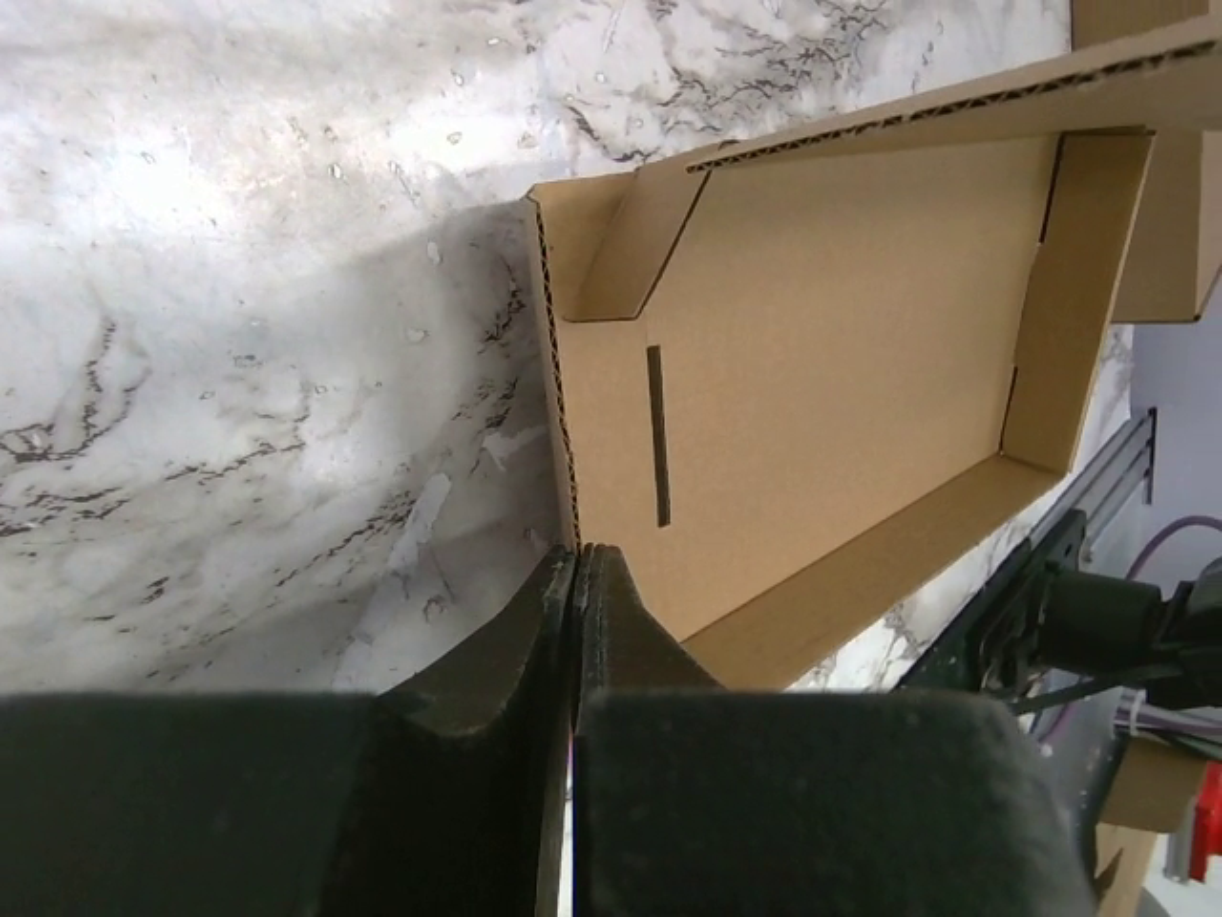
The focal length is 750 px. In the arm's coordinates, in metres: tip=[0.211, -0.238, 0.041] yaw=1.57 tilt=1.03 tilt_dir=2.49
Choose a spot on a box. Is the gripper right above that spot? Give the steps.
Box: pixel (825, 333)
Going straight down, the gripper lands at: (490, 538)
Gap right in the picture: about 0.106 m
Gap up in the picture: about 0.049 m
Picture right, in the arm's axes = (cos(yaw), sin(yaw)) = (cos(1.57), sin(1.57)) = (0.001, 1.000)
Picture up, in the arm's axes = (-sin(yaw), cos(yaw)) = (-1.000, 0.001)
Move = gap right * picture right + gap up * picture up = 0.106 * (0.001, 1.000) + 0.049 * (-1.000, 0.001) = (-0.049, 0.106) m
Target = tip + move = (0.211, -0.238) + (-0.049, 0.106) = (0.162, -0.132) m
Length of the move = sqrt((-0.049)^2 + 0.106^2) = 0.117 m
Lined up (within 0.02 m)? 0.117 >= 0.02, so no
